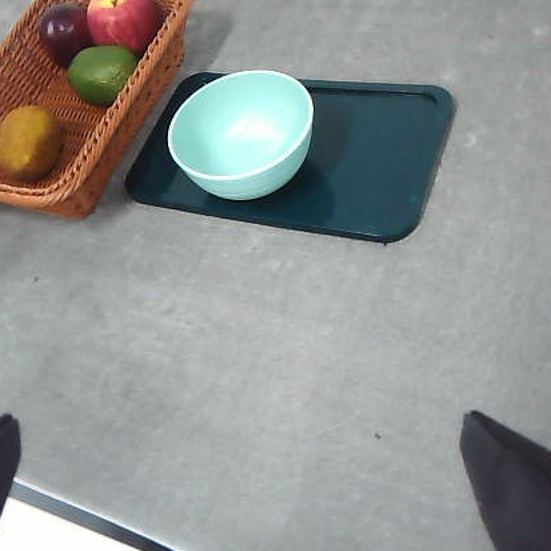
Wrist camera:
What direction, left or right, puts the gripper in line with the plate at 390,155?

Right.

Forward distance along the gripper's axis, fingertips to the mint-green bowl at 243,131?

44.1 centimetres.

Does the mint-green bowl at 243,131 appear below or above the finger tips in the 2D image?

Above.

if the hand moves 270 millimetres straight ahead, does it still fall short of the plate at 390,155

Yes.

